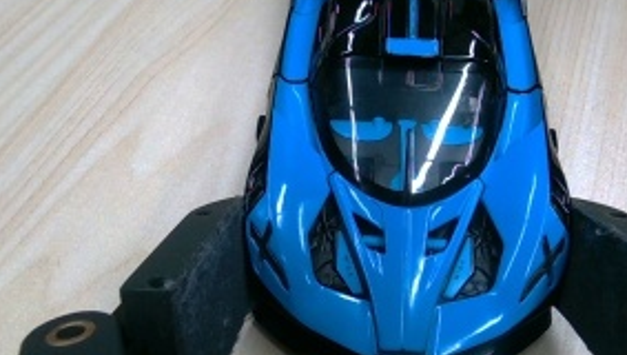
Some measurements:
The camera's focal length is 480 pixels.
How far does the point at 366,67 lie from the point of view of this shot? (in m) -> Maybe 0.096 meters.
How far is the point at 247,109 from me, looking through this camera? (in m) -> It's about 0.143 meters away.
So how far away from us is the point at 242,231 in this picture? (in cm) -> Roughly 9.0 centimeters from the viewpoint.
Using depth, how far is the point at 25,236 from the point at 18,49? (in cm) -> It's about 6.8 centimeters.
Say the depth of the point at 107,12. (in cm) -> The point at 107,12 sits about 16.9 centimeters away.
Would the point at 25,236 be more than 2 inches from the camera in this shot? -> yes
